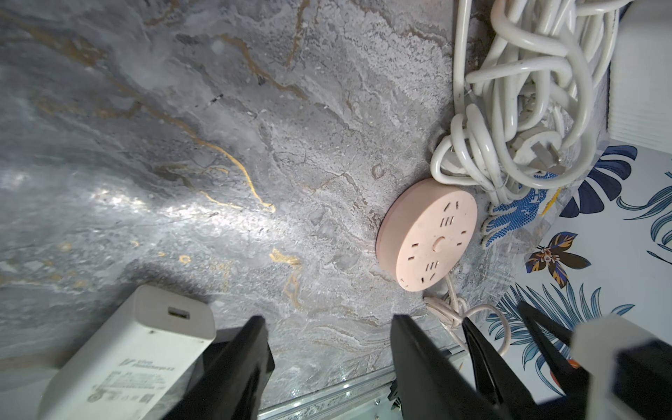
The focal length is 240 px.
| the white plug at <138, 344> offset from the fingertips along pointing direction (centimetres) | 0.5 |
| the white plug at <138, 344> alignment move from the gripper's centerline (centimetres; use signs: + is right and up) | (-8.8, -1.7) |
